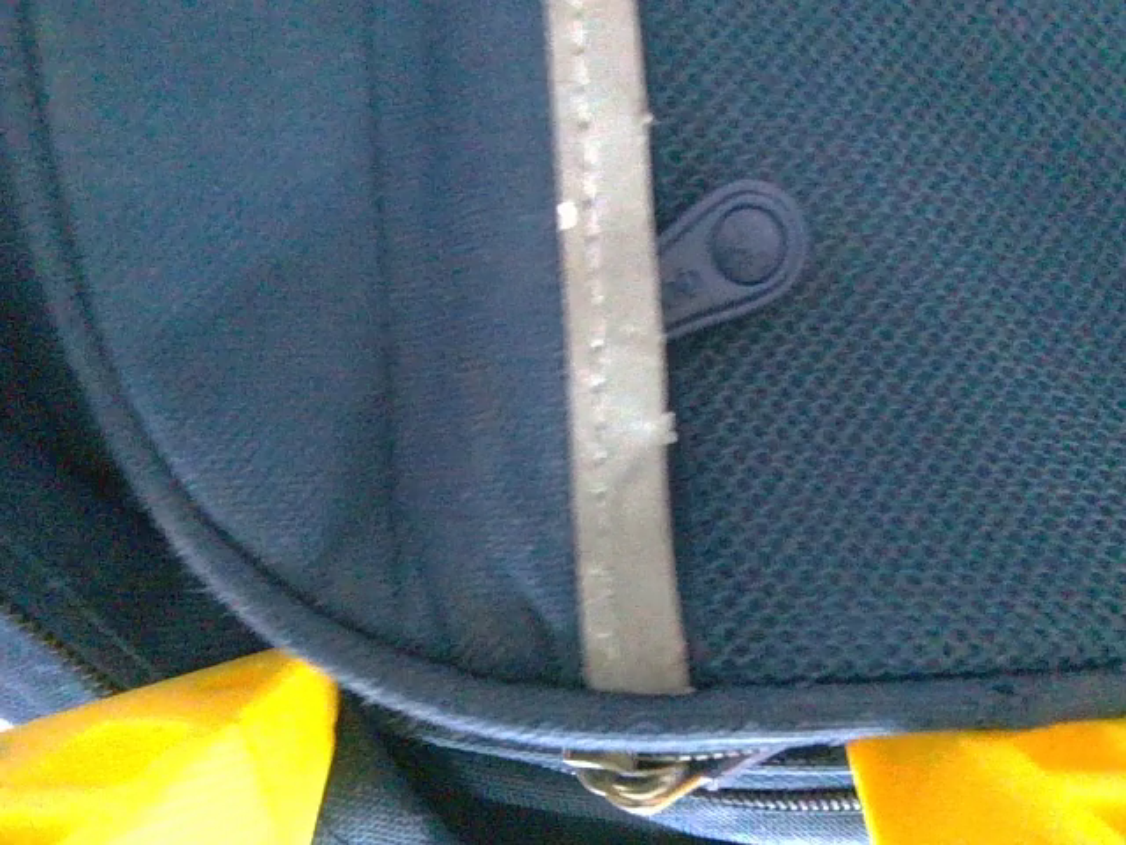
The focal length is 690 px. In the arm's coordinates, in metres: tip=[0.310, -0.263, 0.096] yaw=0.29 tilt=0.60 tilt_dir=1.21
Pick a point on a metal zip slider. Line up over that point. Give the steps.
Metal zip slider: pixel (634, 778)
Where the gripper would land: (581, 683)
Gap right in the picture: about 0.003 m
Gap up in the picture: about -0.009 m
Picture right, in the arm's axes = (cos(yaw), sin(yaw)) = (cos(0.29), sin(0.29)) = (0.958, 0.286)
Picture up, in the arm's axes = (-sin(yaw), cos(yaw)) = (-0.286, 0.958)
Move = gap right * picture right + gap up * picture up = 0.003 * (0.958, 0.286) + (-0.009) * (-0.286, 0.958) = (0.005, -0.008) m
Goal = tip + move = (0.310, -0.263) + (0.005, -0.008) = (0.315, -0.271) m
Distance to move = sqrt(0.005^2 + (-0.008)^2) = 0.009 m
Lined up before moving (within 0.02 m)? 0.009 < 0.02, so yes
